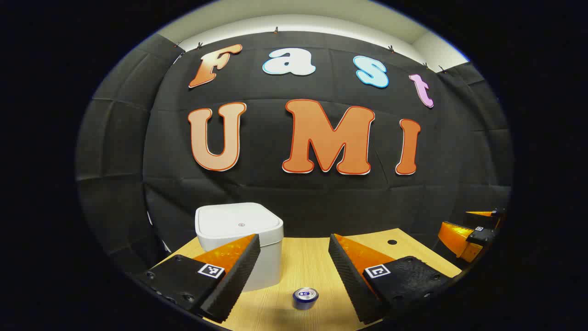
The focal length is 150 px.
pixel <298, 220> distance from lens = 605 millimetres.
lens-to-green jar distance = Not in frame.
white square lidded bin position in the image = <240, 216>
